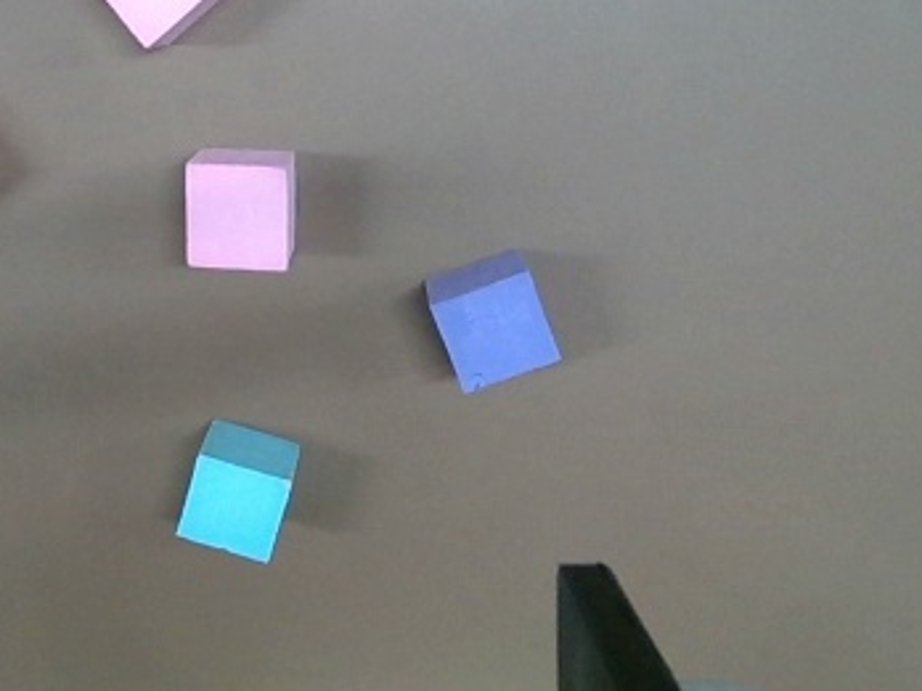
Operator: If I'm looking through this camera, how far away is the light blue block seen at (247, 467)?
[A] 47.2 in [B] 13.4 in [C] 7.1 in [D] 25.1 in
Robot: [D] 25.1 in
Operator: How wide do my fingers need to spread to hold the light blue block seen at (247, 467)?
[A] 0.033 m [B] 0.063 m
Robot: [B] 0.063 m
